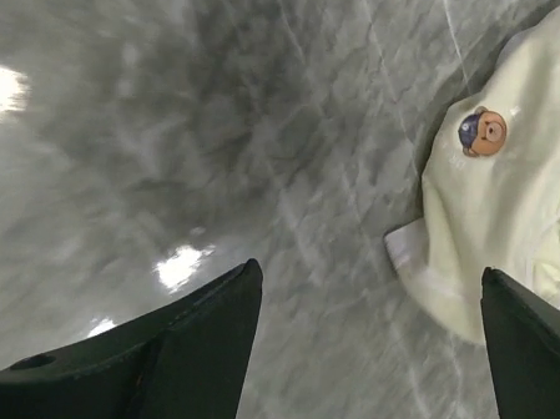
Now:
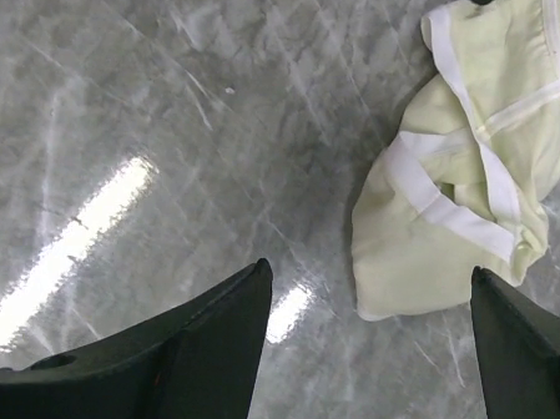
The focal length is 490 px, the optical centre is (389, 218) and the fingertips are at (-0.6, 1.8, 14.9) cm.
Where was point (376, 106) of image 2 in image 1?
[379, 234]
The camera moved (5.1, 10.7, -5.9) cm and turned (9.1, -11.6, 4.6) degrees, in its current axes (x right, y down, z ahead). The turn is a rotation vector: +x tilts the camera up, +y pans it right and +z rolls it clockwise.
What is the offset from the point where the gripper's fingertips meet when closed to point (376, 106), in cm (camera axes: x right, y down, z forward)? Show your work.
In image 1: (379, 234)
Lens distortion: small
Without the rotation = (379, 234) rotated by (-9.1, 11.6, -4.6) degrees = (485, 311)
Parallax in y = 311 - 106 = 205 px
Pixels from centre = 311 - 218 = 93 px
Depth = (focal length * move down - pixels from centre * move ahead) / parallax = (490 * 10.7 - 93 * (-5.9)) / 205 = (5243 - (-548.7)) / 205 = 5791.7 / 205 = 28.3 cm
Right of the camera = (x - centre x) * depth / focal length = (376 - 389) * 28.3 / 490 = -0.8 cm
Down from the camera = (y - centre y) * depth / focal length = (106 - 218) * 28.3 / 490 = -6.5 cm
From the fingertips = (right, down, depth) - fingertips = (-0.8, -6.5, 28.3) - (-0.6, 1.8, 14.9) = (-0.2, -8.3, 13.4) cm
Between the fingers? no
